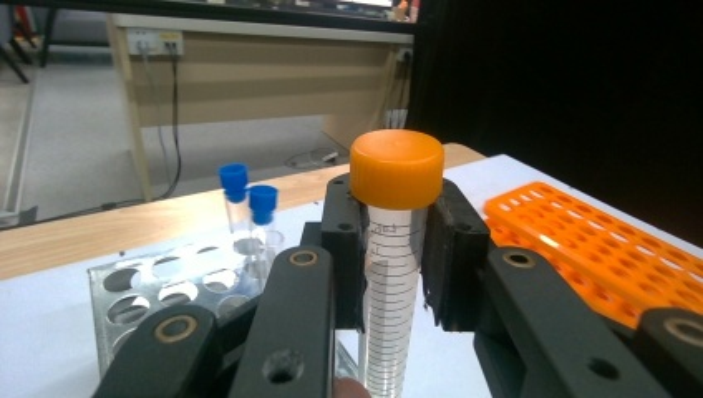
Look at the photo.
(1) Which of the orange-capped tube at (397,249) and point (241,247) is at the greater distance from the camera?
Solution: The farther one is point (241,247).
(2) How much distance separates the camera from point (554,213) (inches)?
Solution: About 15.1 inches.
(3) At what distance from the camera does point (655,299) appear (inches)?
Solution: 11.2 inches, roughly.
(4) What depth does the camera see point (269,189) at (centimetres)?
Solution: It's roughly 20.4 centimetres from the lens.
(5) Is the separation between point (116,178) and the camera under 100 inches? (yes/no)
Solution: yes
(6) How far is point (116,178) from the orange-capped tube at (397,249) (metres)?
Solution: It's about 1.881 metres.
